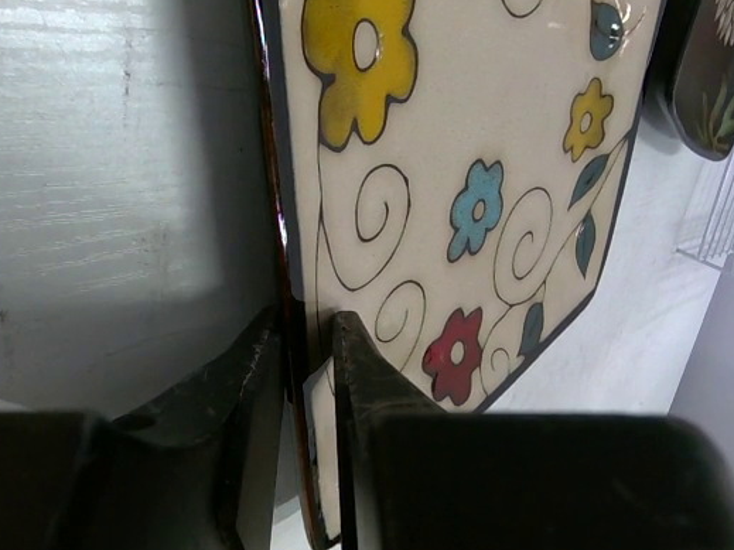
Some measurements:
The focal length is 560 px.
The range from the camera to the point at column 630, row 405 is 61.5 centimetres.
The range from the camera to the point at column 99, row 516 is 3.9 centimetres.
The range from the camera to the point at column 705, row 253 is 63.4 centimetres.
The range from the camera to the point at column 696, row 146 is 35.3 centimetres.
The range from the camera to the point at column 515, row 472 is 3.3 centimetres.
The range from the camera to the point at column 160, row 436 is 6.7 centimetres.
